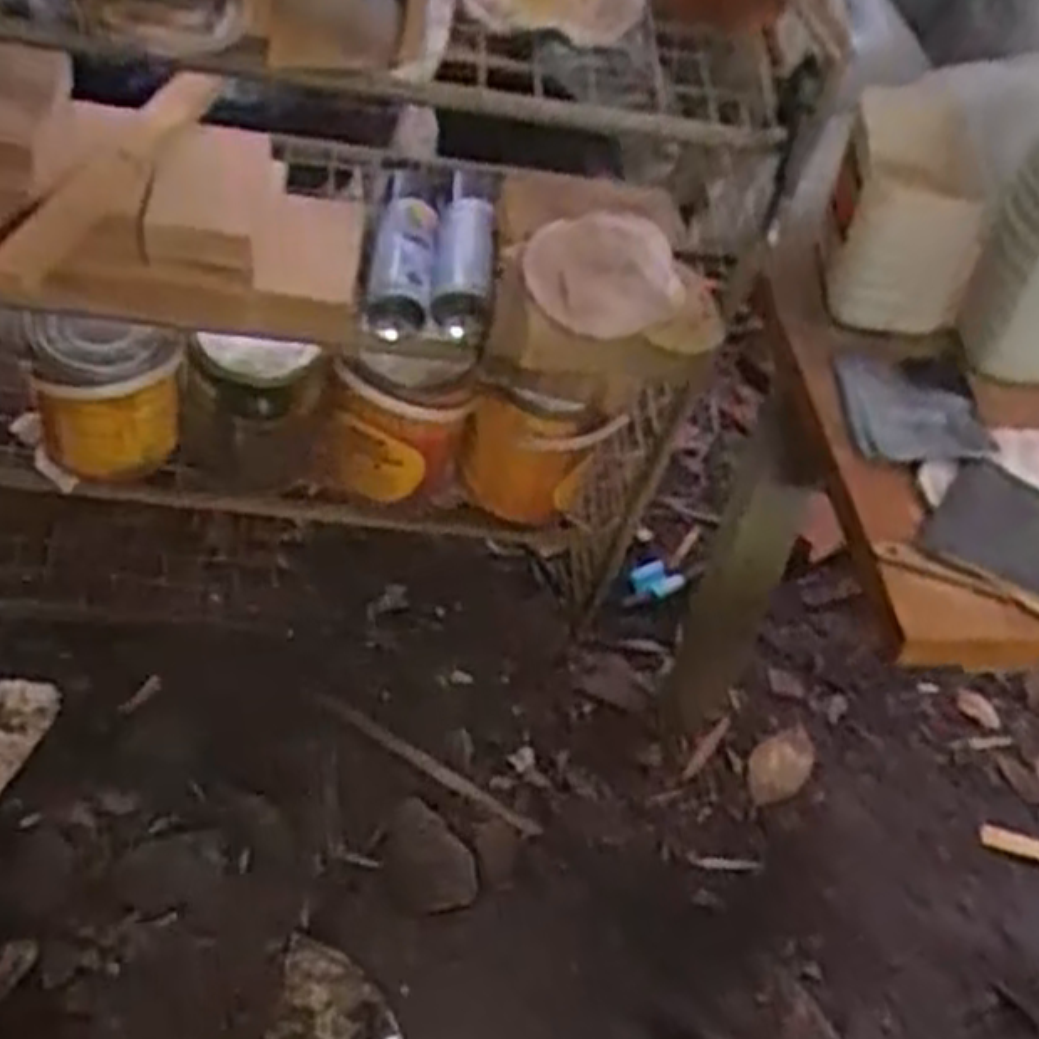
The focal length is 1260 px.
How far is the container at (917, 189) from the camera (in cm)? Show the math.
Opposite edges: (932, 75), (875, 332)
Physical span: about 27.0 cm
Apparent span = sqrt((932 - 875)^2 + (332 - 75)^2) = 263 px
Distance = focal length * physical span / apparent span = 1260 * 27.0 / 263 = 129.4 cm
